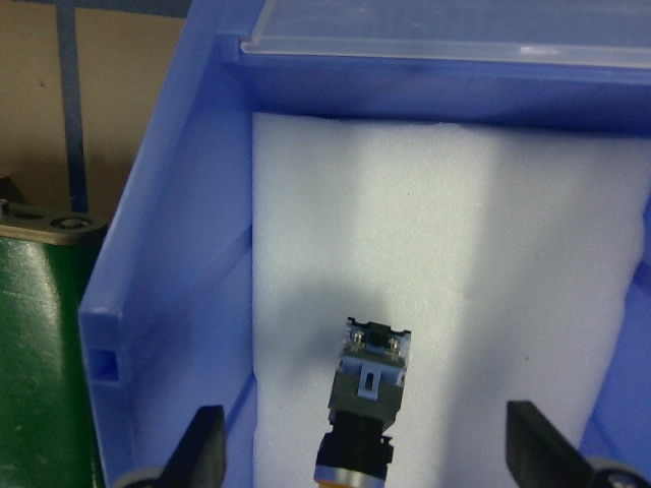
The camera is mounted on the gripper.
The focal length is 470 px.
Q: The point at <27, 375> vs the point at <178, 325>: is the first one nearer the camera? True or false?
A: False.
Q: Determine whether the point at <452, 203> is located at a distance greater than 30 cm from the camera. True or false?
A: False.
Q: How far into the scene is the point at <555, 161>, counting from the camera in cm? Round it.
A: 20
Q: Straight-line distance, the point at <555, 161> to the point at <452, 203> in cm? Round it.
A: 5
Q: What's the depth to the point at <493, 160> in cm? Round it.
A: 20
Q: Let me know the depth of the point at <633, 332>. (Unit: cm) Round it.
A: 21
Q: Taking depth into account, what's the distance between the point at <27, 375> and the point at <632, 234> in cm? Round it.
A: 28
